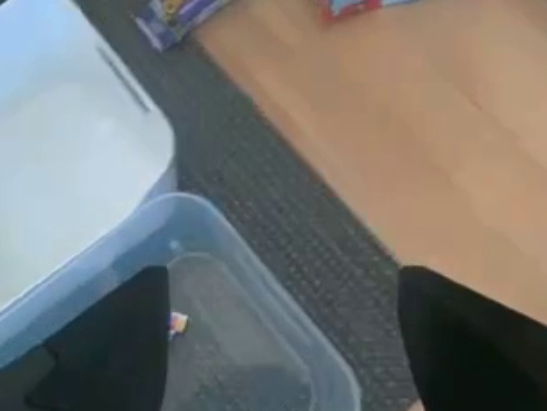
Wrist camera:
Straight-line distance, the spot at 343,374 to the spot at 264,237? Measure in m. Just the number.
0.091
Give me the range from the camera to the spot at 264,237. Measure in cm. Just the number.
35.7
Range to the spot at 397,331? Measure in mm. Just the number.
343
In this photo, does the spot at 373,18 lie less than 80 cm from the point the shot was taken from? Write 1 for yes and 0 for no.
1
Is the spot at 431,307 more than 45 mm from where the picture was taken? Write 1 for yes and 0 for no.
1
